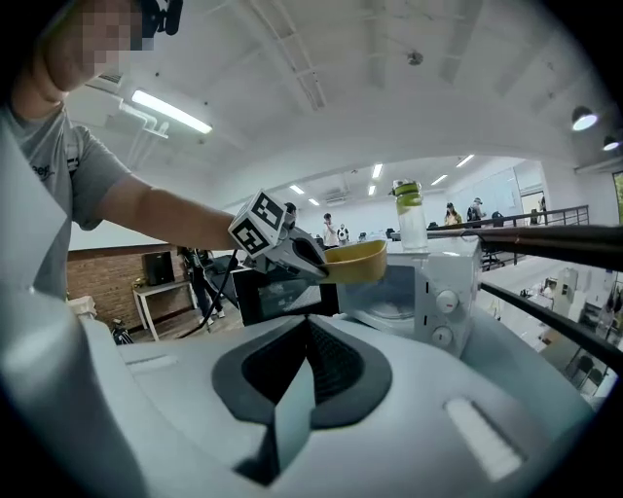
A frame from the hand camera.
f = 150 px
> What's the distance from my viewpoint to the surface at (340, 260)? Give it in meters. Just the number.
0.397
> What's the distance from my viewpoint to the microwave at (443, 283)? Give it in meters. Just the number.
0.211
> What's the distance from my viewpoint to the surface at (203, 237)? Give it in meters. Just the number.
0.231
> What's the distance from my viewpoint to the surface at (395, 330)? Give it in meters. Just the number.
0.347
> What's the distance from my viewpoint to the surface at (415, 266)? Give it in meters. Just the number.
0.287
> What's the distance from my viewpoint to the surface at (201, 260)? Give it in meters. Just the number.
1.897
